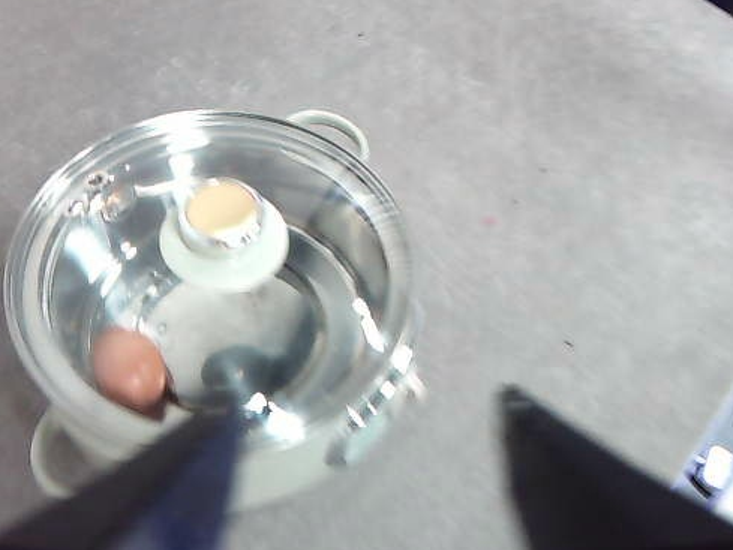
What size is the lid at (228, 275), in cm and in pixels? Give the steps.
Physical span ≈ 23.9 cm
Edges: (6, 267), (409, 282)
Span in pixels = sqrt((409 - 6)^2 + (282 - 267)^2) = 403 px
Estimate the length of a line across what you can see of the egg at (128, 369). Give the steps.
Physical span ≈ 4.8 cm
Edges: (92, 360), (167, 379)
Span in pixels = sqrt((167 - 92)^2 + (379 - 360)^2) = 77 px
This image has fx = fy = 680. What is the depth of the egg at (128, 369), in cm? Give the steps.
Depth = focal length * physical span / span in pixels = 680 * 4.8 / 77 = 42.4 cm
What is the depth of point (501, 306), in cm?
58.0
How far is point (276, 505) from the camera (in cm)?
47.7
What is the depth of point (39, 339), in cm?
37.8
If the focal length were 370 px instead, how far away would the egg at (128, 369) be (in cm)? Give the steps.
Depth = focal length * physical span / span in pixels = 370 * 4.8 / 77 = 23.1 cm
